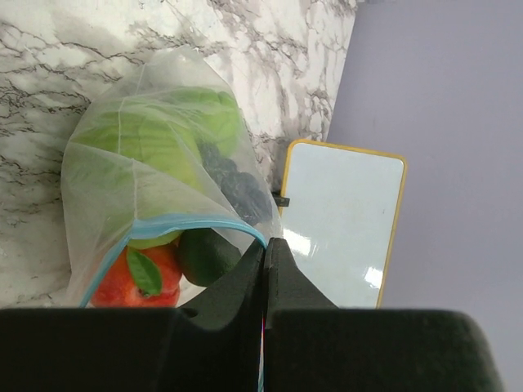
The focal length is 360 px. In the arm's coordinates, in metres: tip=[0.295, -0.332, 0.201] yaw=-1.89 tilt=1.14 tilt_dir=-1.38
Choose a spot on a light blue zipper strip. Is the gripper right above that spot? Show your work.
Light blue zipper strip: at (152, 228)
Spot straight below the gripper: (155, 213)
Gap right in the picture ≈ -0.010 m
Gap up in the picture ≈ 0.000 m
Picture right, in the arm's axes = (cos(yaw), sin(yaw)) = (cos(-1.89), sin(-1.89)) = (-0.314, -0.949)
Picture up, in the arm's axes = (-sin(yaw), cos(yaw)) = (0.949, -0.314)
Move = gap right * picture right + gap up * picture up = -0.010 * (-0.314, -0.949) + 0.000 * (0.949, -0.314) = (0.003, 0.009) m
Goal = tip + move = (0.295, -0.332) + (0.003, 0.009) = (0.298, -0.323) m
Length of the move = sqrt(0.003^2 + 0.009^2) = 0.009 m
Lined up (within 0.02 m)? 0.009 < 0.02, so yes
